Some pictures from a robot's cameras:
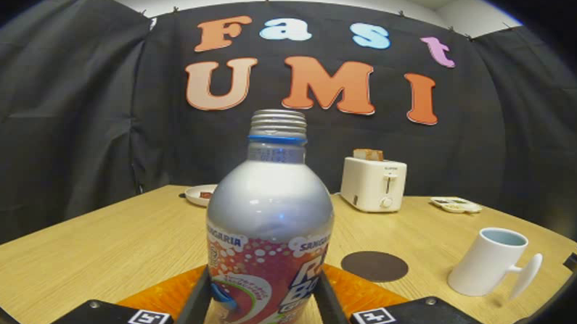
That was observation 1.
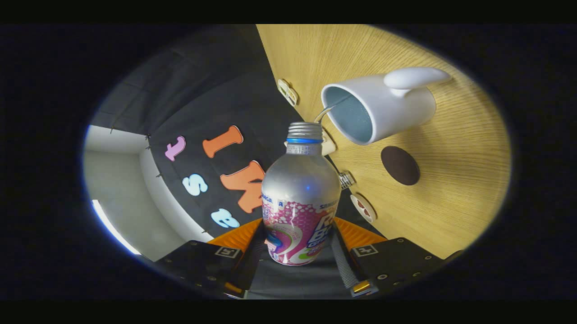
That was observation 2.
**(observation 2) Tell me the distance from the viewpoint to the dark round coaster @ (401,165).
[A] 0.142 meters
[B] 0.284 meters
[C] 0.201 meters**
[C]

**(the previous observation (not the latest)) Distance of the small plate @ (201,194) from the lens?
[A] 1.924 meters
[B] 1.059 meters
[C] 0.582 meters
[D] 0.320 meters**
[C]

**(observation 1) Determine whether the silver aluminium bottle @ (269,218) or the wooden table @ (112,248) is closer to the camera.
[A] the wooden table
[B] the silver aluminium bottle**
[B]

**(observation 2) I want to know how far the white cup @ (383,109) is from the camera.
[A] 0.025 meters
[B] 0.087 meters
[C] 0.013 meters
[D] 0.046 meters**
[B]

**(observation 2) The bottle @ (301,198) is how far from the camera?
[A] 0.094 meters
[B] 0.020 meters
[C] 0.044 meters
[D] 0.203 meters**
[A]

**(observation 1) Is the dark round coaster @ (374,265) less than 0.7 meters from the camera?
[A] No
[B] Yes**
[B]

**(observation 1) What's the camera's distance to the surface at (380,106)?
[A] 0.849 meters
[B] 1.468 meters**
[A]

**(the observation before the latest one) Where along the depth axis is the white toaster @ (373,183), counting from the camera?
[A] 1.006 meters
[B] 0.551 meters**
[B]

